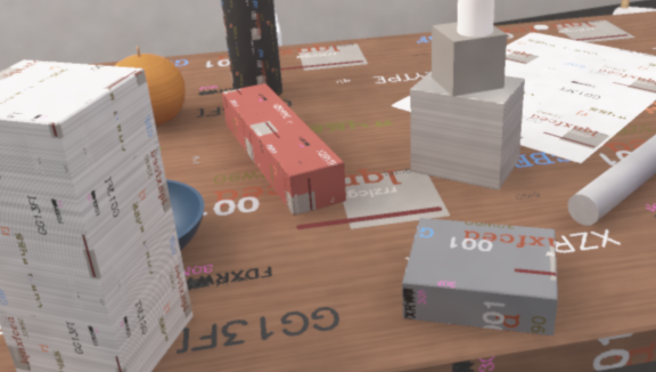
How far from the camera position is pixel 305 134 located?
583 millimetres

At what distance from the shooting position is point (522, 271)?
1.364 feet

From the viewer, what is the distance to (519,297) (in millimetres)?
398

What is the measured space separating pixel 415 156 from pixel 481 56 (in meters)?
0.104

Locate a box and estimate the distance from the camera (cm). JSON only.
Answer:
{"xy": [67, 218], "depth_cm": 33.5}

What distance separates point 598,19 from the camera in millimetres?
923

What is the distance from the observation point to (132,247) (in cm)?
37.3

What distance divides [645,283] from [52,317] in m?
0.357

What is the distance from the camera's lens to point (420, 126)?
562 millimetres

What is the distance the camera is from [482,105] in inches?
20.66

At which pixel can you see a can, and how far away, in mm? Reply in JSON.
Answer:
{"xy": [251, 27], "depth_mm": 691}

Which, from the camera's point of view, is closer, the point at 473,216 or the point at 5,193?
the point at 5,193

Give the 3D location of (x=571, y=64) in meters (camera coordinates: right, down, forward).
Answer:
(0.283, -0.141, 0.784)

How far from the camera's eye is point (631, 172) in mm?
518

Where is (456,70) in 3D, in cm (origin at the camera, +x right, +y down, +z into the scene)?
(9.8, -8.9, 52.2)

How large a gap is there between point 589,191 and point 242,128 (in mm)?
307

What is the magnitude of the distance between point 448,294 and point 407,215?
128 millimetres
